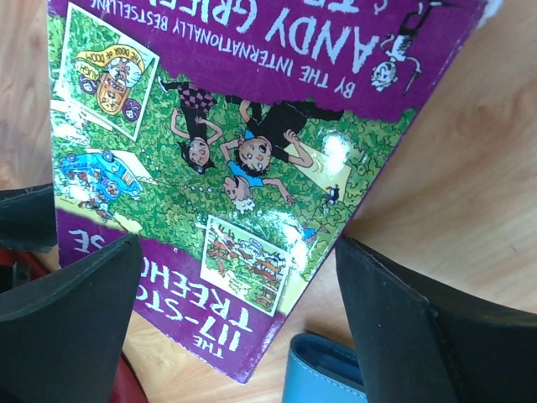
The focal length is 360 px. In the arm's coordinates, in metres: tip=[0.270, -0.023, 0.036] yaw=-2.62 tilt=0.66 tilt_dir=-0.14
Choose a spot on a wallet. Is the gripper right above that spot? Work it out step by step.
Wallet: pixel (324, 379)
Going straight down, the gripper lands at: (226, 243)
Error right in the picture ≈ 0.046 m
Error up in the picture ≈ -0.064 m
Picture right, in the arm's axes = (cos(yaw), sin(yaw)) = (cos(-2.62), sin(-2.62)) = (-0.867, -0.498)
Picture up, in the arm's axes = (-sin(yaw), cos(yaw)) = (0.498, -0.867)
Move = error right × picture right + error up × picture up = 0.046 × (-0.867, -0.498) + (-0.064) × (0.498, -0.867) = (-0.072, 0.033) m
Goal = tip + move = (0.270, -0.023) + (-0.072, 0.033) = (0.198, 0.010) m
Length of the move = √((-0.072)² + 0.033²) = 0.079 m
Lined up (within 0.02 m)? 0.079 ≥ 0.02, so no
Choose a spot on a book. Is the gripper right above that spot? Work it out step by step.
Book: pixel (237, 105)
Going straight down, the gripper lands at: (226, 243)
Error right in the picture ≈ 0.007 m
Error up in the picture ≈ 0.058 m
Picture right, in the arm's axes = (cos(yaw), sin(yaw)) = (cos(-2.62), sin(-2.62)) = (-0.867, -0.498)
Picture up, in the arm's axes = (-sin(yaw), cos(yaw)) = (0.498, -0.867)
Move = error right × picture right + error up × picture up = 0.007 × (-0.867, -0.498) + 0.058 × (0.498, -0.867) = (0.023, -0.054) m
Goal = tip + move = (0.270, -0.023) + (0.023, -0.054) = (0.293, -0.077) m
Length of the move = √(0.023² + (-0.054)²) = 0.059 m
Lined up (within 0.02 m)? 0.059 ≥ 0.02, so no
